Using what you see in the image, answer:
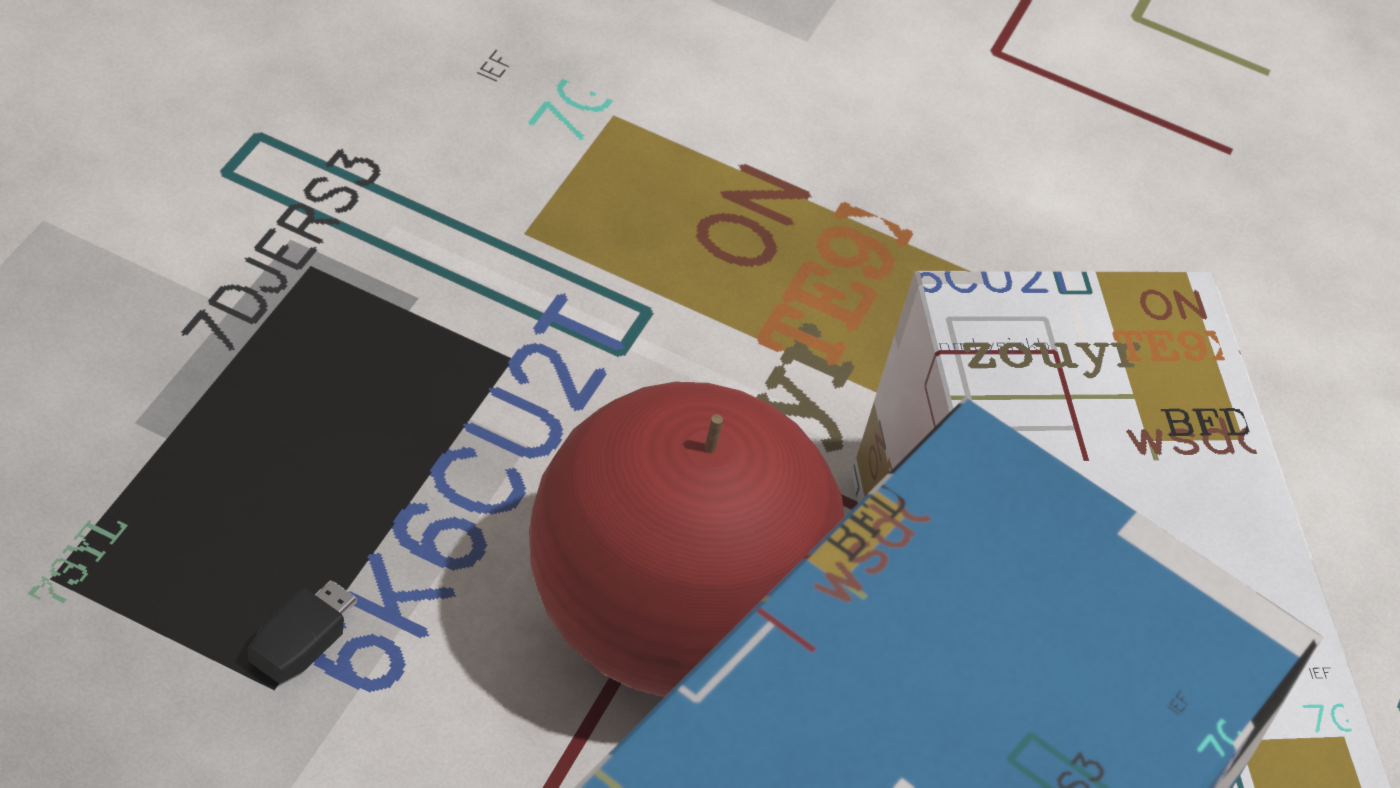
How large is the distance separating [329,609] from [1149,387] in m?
0.19

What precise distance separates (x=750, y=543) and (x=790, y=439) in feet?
0.10

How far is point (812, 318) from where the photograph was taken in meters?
0.65

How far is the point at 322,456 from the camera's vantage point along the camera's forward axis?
0.59 metres

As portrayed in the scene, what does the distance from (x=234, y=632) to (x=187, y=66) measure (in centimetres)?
18.5

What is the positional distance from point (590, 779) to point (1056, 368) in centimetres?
26.0

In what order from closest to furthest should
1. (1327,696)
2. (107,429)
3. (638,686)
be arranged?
(1327,696) < (638,686) < (107,429)

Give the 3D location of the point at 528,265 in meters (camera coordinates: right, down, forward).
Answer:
(-0.045, -0.033, 0.643)

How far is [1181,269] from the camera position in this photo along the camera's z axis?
0.68m

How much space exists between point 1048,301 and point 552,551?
0.12 meters

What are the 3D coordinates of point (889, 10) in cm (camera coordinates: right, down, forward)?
(5.6, -11.3, 72.9)

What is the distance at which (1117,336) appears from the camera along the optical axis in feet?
1.81

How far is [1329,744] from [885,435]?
0.449ft

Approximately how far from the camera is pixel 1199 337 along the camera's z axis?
0.56 metres

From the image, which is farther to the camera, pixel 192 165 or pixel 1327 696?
pixel 192 165

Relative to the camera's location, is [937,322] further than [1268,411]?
No

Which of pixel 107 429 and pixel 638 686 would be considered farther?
pixel 107 429

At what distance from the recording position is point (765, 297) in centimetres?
64.8

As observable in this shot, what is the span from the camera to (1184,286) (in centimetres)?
56.6

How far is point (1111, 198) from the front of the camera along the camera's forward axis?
692 mm

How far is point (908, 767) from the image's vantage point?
0.31 m

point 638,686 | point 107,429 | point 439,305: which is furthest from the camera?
point 439,305

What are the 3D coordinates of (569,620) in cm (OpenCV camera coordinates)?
(-2.8, 4.9, 53.5)
